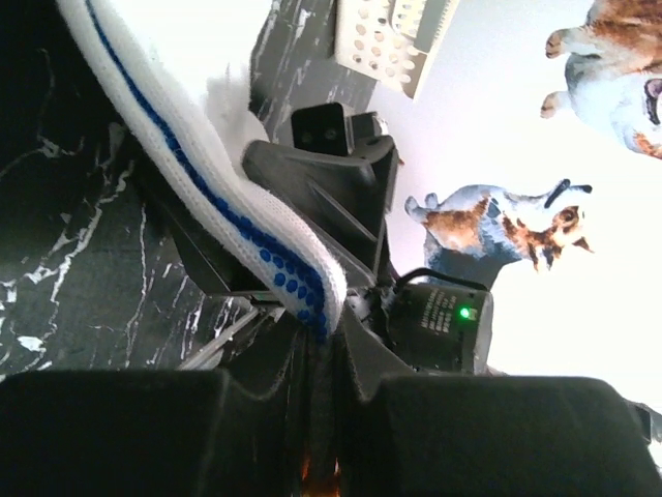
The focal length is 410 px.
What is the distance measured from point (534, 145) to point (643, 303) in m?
0.331

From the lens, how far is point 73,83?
11.8cm

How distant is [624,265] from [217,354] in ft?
2.274

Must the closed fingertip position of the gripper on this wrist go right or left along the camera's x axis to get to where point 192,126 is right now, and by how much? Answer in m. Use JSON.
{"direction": "left", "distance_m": 0.033}

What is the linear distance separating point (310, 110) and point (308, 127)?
1.2 cm

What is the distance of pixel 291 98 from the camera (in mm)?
303

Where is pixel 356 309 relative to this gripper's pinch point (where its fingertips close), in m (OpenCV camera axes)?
(0.021, 0.015, 0.094)

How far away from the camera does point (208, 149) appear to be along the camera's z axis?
10.7 centimetres

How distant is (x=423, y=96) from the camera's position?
718 millimetres

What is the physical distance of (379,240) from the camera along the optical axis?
0.642 ft

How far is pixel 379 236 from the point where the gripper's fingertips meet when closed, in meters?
0.060

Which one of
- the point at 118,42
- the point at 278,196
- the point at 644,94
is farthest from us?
the point at 644,94

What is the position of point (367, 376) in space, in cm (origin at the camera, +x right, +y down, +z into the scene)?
(0.8, 2.3, 7.5)

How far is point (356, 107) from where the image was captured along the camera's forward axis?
1.888 feet

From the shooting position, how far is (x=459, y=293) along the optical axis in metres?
0.252

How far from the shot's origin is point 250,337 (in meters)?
0.446

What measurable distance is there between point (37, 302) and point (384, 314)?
0.615ft

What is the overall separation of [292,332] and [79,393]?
7.2 centimetres

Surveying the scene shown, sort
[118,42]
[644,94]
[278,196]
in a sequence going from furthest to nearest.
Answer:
[644,94] → [278,196] → [118,42]

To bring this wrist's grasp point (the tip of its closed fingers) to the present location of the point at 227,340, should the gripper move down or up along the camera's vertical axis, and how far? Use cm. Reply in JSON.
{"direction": "down", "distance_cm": 6.6}

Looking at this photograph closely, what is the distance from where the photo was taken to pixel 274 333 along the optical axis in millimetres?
102

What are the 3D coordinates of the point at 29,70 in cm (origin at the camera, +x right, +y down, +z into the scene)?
(-7.7, -4.7, 10.5)

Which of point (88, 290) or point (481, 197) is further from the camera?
point (481, 197)

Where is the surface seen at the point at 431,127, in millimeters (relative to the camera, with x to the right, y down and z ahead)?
(194, -222, 721)

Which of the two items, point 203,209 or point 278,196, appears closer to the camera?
point 203,209

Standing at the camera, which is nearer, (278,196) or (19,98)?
(19,98)

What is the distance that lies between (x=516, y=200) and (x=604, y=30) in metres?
0.300
